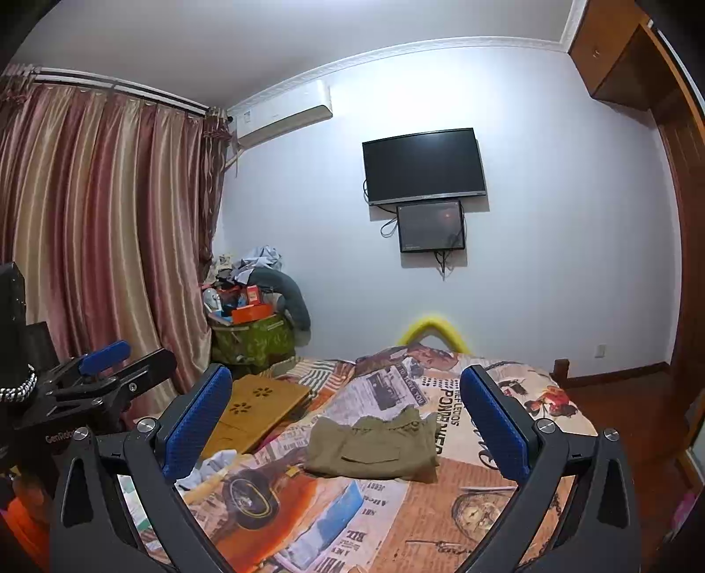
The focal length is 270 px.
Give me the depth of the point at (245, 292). About 1.78 m
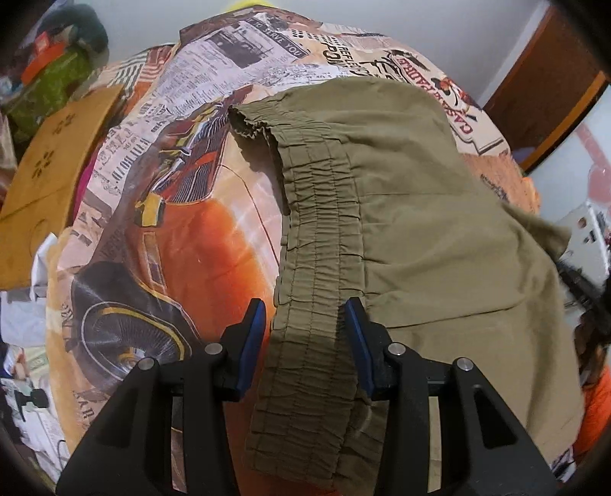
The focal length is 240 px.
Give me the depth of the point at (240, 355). About 0.07 m
